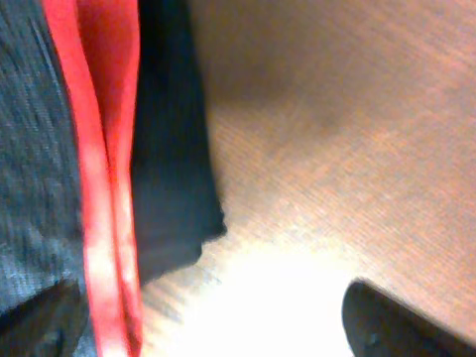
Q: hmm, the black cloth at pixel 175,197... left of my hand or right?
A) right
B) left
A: B) left
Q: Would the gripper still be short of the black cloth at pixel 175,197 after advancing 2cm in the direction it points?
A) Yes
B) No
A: A) Yes
